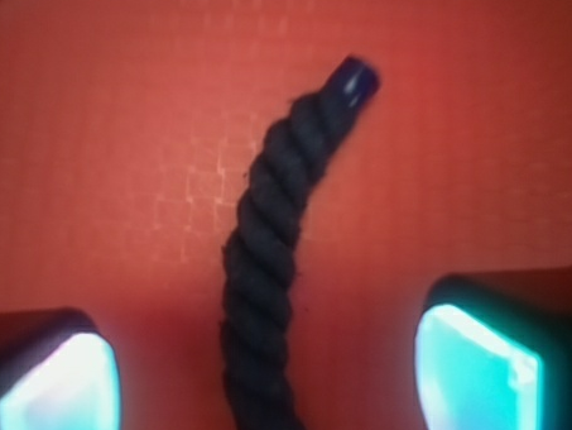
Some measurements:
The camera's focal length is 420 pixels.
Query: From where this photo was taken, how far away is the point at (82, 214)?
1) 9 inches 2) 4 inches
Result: 2)
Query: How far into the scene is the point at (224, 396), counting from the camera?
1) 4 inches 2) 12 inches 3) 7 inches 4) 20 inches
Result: 1)
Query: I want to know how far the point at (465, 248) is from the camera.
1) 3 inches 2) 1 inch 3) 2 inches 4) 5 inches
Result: 4)
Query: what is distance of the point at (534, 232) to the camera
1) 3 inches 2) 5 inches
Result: 2)
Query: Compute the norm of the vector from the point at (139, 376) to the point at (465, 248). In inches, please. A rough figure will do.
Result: 4 inches.
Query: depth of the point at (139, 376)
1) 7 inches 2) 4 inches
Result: 2)
